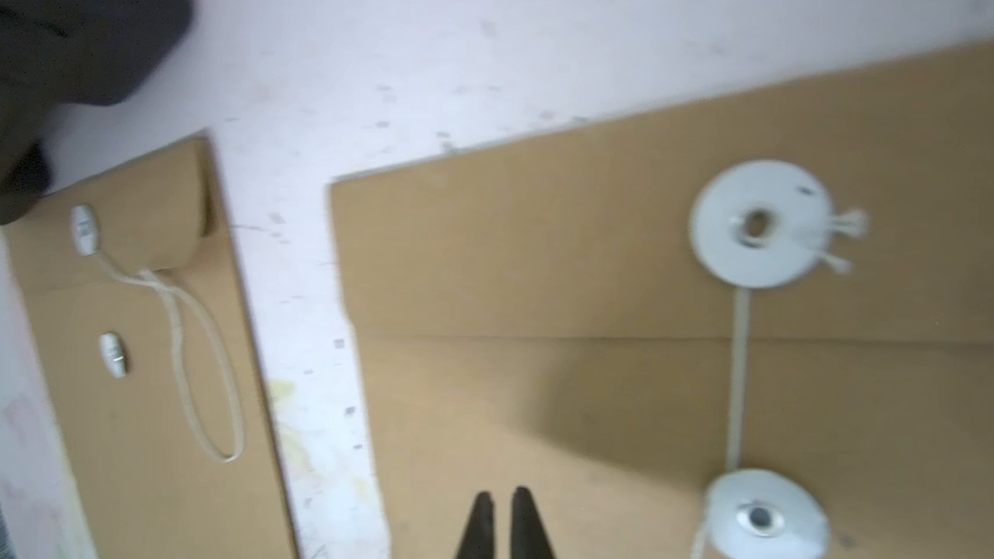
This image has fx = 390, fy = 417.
Which direction, left or right, aligns the end effector with the white disc at pixel (x=761, y=218)?
Answer:
Right.
Looking through the wrist camera, do I go up or down to face the white disc at pixel (x=761, y=218) head-on?
Answer:
Up.
How far does the white disc at pixel (x=761, y=218) lie from the point of view of this shot? No need to be exact. Don't use digits.
Answer:
Eight centimetres.
